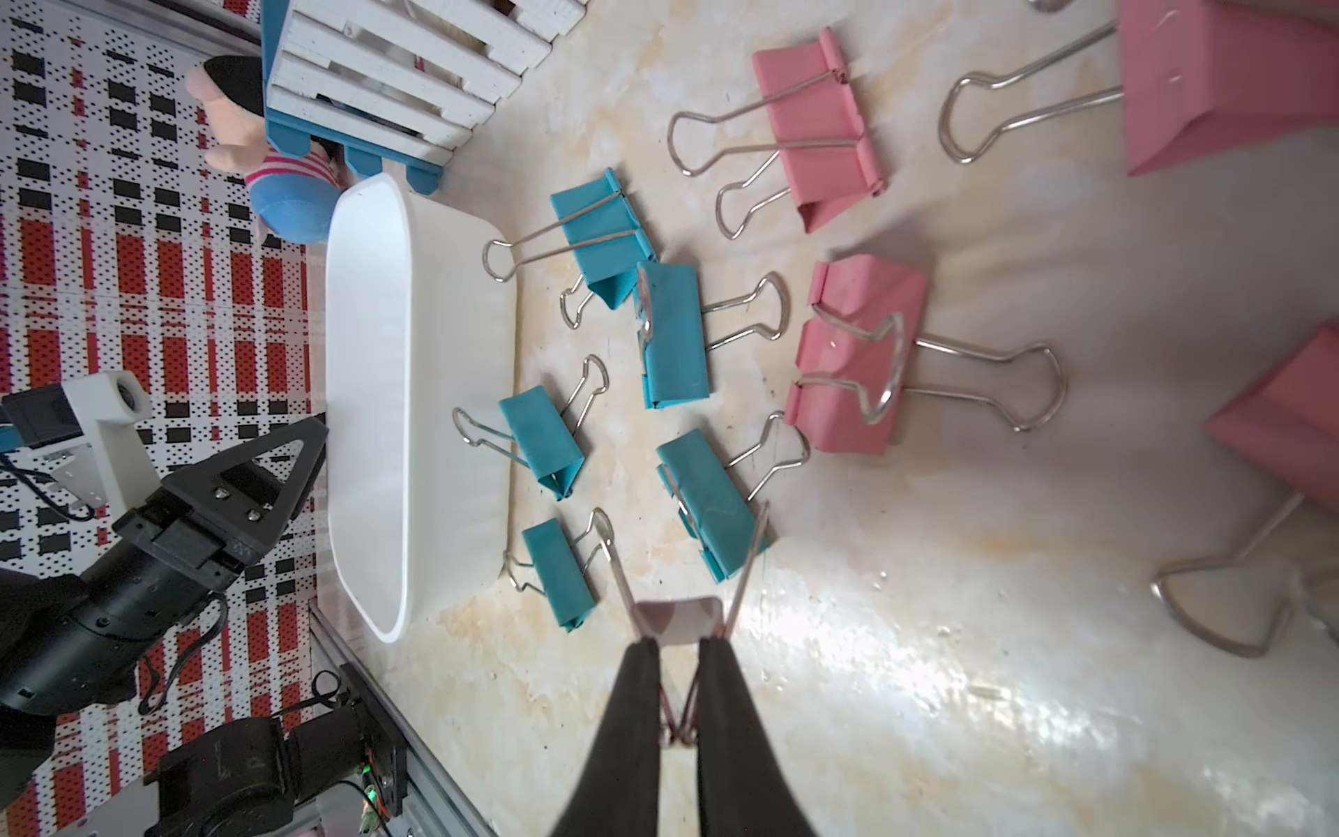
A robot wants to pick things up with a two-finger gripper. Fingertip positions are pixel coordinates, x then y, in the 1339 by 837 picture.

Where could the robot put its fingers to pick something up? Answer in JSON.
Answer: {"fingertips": [[667, 226], [696, 452]]}

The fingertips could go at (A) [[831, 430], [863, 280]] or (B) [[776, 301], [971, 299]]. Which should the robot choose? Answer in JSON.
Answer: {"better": "B", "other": "too_narrow"}

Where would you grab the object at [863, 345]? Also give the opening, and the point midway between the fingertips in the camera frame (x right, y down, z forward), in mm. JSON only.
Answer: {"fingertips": [[826, 469], [868, 236]], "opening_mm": 67, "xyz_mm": [54, -16, 144]}

